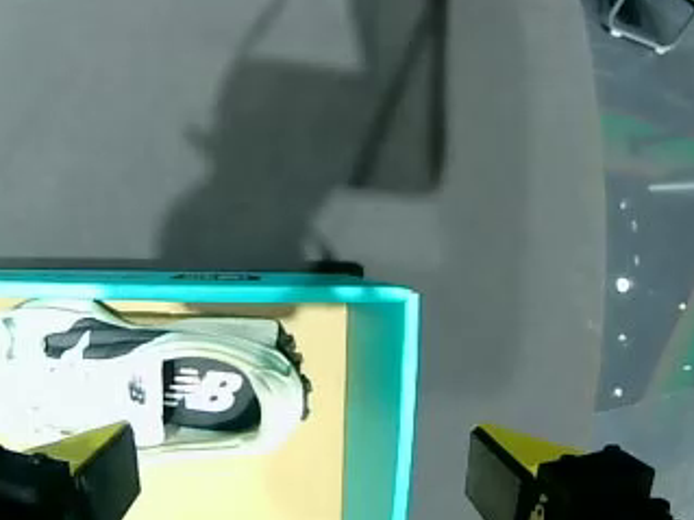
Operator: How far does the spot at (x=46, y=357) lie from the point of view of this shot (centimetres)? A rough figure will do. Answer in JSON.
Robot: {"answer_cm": 25}
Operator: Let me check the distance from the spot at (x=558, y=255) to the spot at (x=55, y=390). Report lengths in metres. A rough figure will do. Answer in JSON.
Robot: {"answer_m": 0.45}
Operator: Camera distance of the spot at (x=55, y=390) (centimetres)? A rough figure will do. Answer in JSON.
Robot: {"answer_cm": 25}
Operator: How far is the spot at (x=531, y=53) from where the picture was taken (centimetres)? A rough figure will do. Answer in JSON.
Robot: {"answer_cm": 42}
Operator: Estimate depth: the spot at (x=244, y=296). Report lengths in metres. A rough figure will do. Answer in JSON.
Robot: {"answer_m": 0.23}
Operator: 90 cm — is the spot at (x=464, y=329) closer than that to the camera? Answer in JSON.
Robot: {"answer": true}
